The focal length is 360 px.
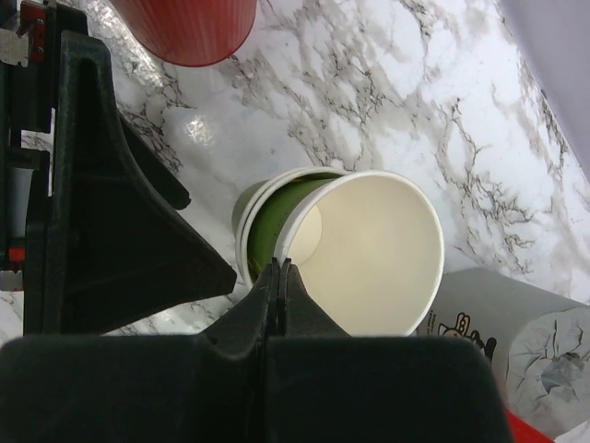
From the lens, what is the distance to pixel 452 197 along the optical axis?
351mm

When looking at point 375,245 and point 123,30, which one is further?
point 123,30

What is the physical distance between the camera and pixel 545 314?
255 millimetres

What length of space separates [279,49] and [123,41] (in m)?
0.12

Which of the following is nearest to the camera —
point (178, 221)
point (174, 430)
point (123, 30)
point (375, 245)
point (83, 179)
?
point (174, 430)

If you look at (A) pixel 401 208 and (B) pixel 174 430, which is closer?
(B) pixel 174 430

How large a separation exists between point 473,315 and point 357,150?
17.1cm

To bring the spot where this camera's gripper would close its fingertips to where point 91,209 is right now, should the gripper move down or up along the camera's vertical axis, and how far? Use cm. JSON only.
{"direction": "up", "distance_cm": 2.4}

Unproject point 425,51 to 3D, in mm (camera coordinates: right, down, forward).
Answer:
(116, -156, 326)

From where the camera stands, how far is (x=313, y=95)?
1.027 ft

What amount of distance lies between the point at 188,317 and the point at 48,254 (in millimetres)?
229

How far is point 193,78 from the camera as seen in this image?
293 mm

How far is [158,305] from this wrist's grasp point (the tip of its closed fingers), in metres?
0.06

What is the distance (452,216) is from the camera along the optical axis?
35.4 cm

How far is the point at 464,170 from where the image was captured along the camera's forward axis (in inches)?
13.77

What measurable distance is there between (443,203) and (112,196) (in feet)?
1.01

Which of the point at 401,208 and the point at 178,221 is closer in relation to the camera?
the point at 178,221

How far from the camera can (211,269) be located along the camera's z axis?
16.3 centimetres

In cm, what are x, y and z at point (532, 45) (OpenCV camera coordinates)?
(22.3, -16.8, 33.9)

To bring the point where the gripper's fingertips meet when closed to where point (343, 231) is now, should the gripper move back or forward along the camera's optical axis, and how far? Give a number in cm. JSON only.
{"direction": "forward", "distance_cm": 7.2}

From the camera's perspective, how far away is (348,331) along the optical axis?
189 mm

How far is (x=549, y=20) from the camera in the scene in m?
0.31

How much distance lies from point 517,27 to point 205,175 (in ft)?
1.05

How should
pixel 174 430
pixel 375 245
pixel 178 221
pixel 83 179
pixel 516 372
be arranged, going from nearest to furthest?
pixel 174 430, pixel 83 179, pixel 178 221, pixel 375 245, pixel 516 372

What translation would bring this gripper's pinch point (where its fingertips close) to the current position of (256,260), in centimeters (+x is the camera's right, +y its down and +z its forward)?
(-1.5, -0.1, 3.5)

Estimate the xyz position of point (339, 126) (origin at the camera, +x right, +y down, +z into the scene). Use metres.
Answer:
(0.037, -0.086, 0.321)

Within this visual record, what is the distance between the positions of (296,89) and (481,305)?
0.24m
